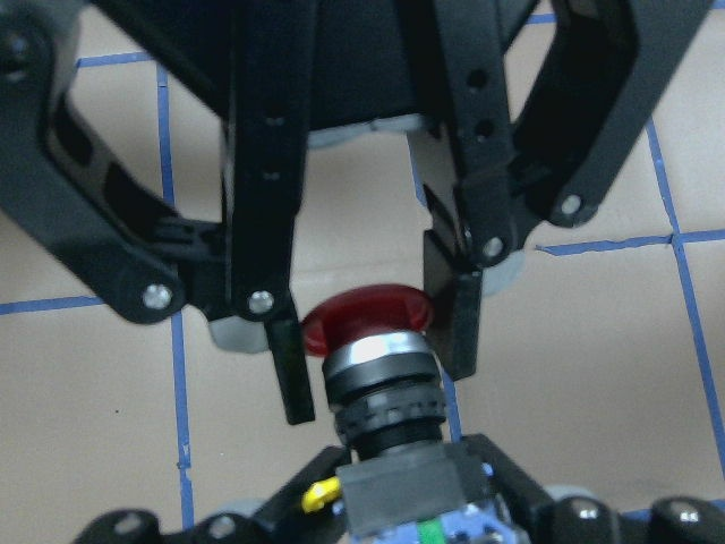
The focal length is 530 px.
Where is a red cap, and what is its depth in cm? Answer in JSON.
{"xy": [356, 314], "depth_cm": 13.0}
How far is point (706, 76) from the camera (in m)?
0.537
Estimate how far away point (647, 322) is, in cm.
49.0
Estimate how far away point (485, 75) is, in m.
0.095
